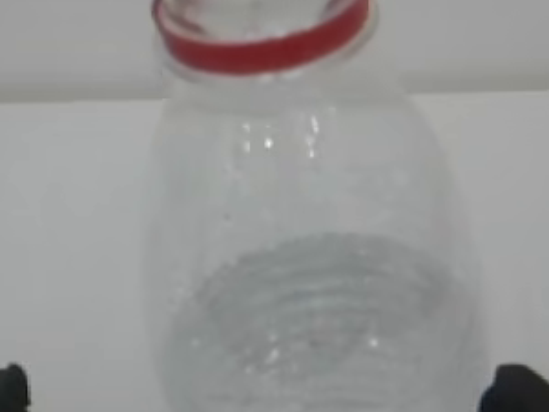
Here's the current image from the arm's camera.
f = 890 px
The camera sees the surface at (398, 68) at a depth of 49.3 centimetres.
The image puts the surface at (281, 139) at a depth of 47.0 centimetres.
As for the surface at (425, 265) and the surface at (365, 35), the farther away is the surface at (365, 35).
The camera sees the surface at (77, 28) at a depth of 51.5 centimetres.
The surface at (128, 341) sits 37.2 centimetres from the camera.
The surface at (75, 181) is at a depth of 46.7 centimetres.
